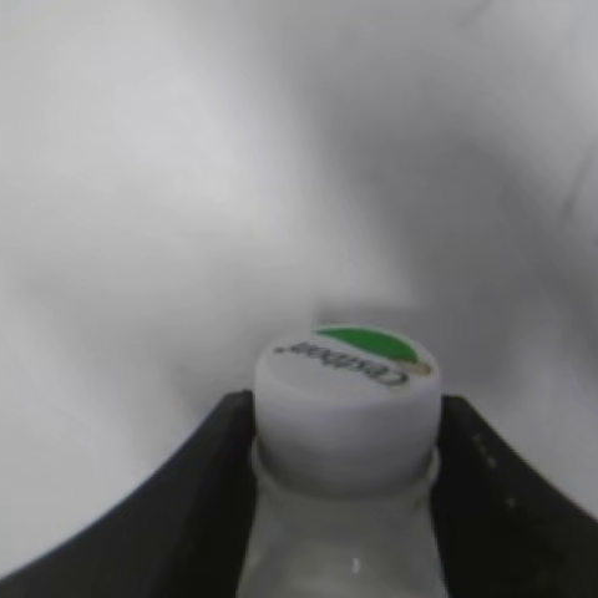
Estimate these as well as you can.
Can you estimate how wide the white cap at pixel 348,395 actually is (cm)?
about 3.0 centimetres
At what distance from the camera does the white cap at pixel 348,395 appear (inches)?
about 3.8 inches
